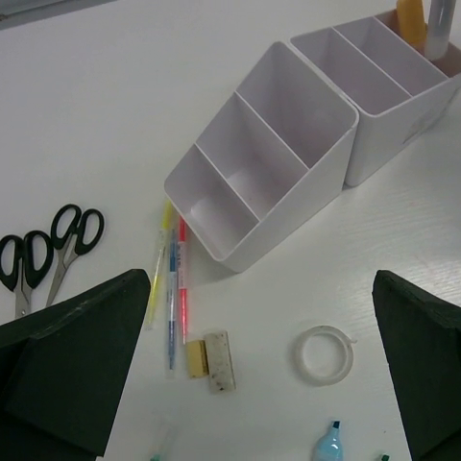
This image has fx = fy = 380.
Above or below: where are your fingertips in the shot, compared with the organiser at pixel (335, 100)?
below
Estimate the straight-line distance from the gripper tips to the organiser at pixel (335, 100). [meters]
0.169
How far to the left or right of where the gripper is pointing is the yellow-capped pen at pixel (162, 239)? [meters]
0.108 to the left
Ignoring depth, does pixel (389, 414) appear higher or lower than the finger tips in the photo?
lower
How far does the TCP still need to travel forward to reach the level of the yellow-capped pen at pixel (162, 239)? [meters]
0.159
